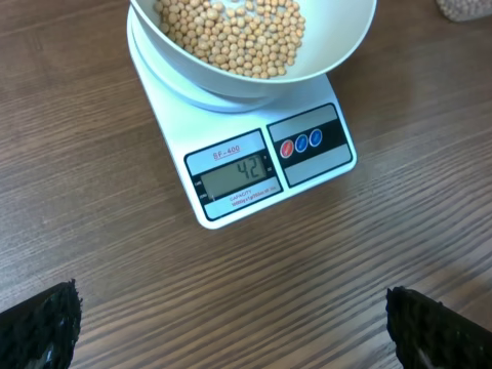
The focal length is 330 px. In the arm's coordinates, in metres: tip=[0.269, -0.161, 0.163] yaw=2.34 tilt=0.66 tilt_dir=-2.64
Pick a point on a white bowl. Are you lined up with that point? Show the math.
White bowl: at (339, 18)
Going straight down, the gripper lands at: (195, 266)
Gap right in the image ≈ 0.094 m
Gap up in the image ≈ 0.180 m
Image right, in the arm's axes = (cos(yaw), sin(yaw)) = (cos(2.34), sin(2.34)) = (-0.696, 0.718)
Image up, in the arm's axes = (-sin(yaw), cos(yaw)) = (-0.718, -0.696)
Move = gap right × image right + gap up × image up = 0.094 × (-0.696, 0.718) + 0.180 × (-0.718, -0.696) = (-0.195, -0.058) m
Goal = tip + move = (0.269, -0.161) + (-0.195, -0.058) = (0.074, -0.219) m
Distance to move = √((-0.195)² + (-0.058)²) = 0.203 m
Lined up (within 0.02 m)? 0.203 ≥ 0.02, so no
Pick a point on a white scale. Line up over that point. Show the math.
White scale: at (253, 155)
Going straight down, the gripper lands at: (195, 266)
Gap right in the image ≈ 0.042 m
Gap up in the image ≈ 0.088 m
Image right, in the arm's axes = (cos(yaw), sin(yaw)) = (cos(2.34), sin(2.34)) = (-0.696, 0.718)
Image up, in the arm's axes = (-sin(yaw), cos(yaw)) = (-0.718, -0.696)
Move = gap right × image right + gap up × image up = 0.042 × (-0.696, 0.718) + 0.088 × (-0.718, -0.696) = (-0.092, -0.031) m
Goal = tip + move = (0.269, -0.161) + (-0.092, -0.031) = (0.177, -0.192) m
Distance to move = √((-0.092)² + (-0.031)²) = 0.097 m
Lined up before the move (within 0.02 m)? 0.097 ≥ 0.02, so no
